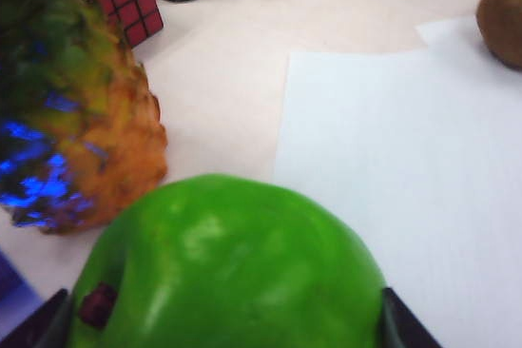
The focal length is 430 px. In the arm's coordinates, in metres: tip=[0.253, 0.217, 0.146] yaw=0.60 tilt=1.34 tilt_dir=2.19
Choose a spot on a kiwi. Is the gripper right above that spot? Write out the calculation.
Kiwi: pixel (521, 11)
Where the gripper would land: (225, 295)
Gap right in the picture ≈ 0.168 m
Gap up in the picture ≈ 0.222 m
Picture right, in the arm's axes = (cos(yaw), sin(yaw)) = (cos(0.60), sin(0.60)) = (0.825, 0.565)
Picture up, in the arm's axes = (-sin(yaw), cos(yaw)) = (-0.565, 0.825)
Move = gap right * picture right + gap up * picture up = 0.168 * (0.825, 0.565) + 0.222 * (-0.565, 0.825) = (0.013, 0.278) m
Target = tip + move = (0.253, 0.217) + (0.013, 0.278) = (0.266, 0.495) m
Distance to move = sqrt(0.013^2 + 0.278^2) = 0.278 m
Lined up (within 0.02 m)? 0.278 >= 0.02, so no
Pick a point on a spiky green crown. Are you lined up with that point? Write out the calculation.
Spiky green crown: pixel (25, 33)
Where the gripper would land: (225, 295)
Gap right in the picture ≈ -0.086 m
Gap up in the picture ≈ 0.100 m
Picture right, in the arm's axes = (cos(yaw), sin(yaw)) = (cos(0.60), sin(0.60)) = (0.825, 0.565)
Picture up, in the arm's axes = (-sin(yaw), cos(yaw)) = (-0.565, 0.825)
Move = gap right * picture right + gap up * picture up = -0.086 * (0.825, 0.565) + 0.100 * (-0.565, 0.825) = (-0.127, 0.034) m
Target = tip + move = (0.253, 0.217) + (-0.127, 0.034) = (0.126, 0.251) m
Distance to move = sqrt((-0.127)^2 + 0.034^2) = 0.131 m
Lined up (within 0.02 m)? 0.131 >= 0.02, so no
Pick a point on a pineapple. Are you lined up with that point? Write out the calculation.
Pineapple: pixel (61, 133)
Where the gripper would land: (225, 295)
Gap right in the picture ≈ -0.081 m
Gap up in the picture ≈ 0.083 m
Picture right, in the arm's axes = (cos(yaw), sin(yaw)) = (cos(0.60), sin(0.60)) = (0.825, 0.565)
Picture up, in the arm's axes = (-sin(yaw), cos(yaw)) = (-0.565, 0.825)
Move = gap right * picture right + gap up * picture up = -0.081 * (0.825, 0.565) + 0.083 * (-0.565, 0.825) = (-0.114, 0.023) m
Target = tip + move = (0.253, 0.217) + (-0.114, 0.023) = (0.139, 0.240) m
Distance to move = sqrt((-0.114)^2 + 0.023^2) = 0.116 m
Lined up (within 0.02 m)? 0.116 >= 0.02, so no
